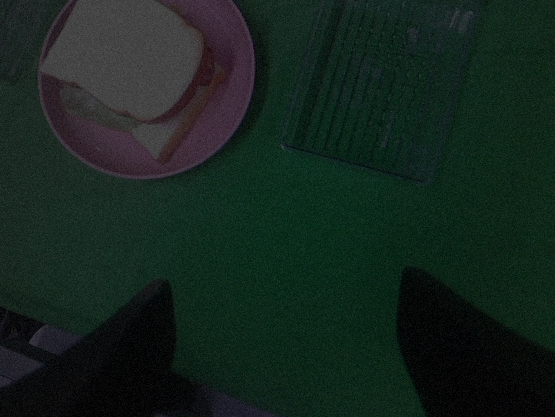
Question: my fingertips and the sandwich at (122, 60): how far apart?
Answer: That's about 0.348 meters.

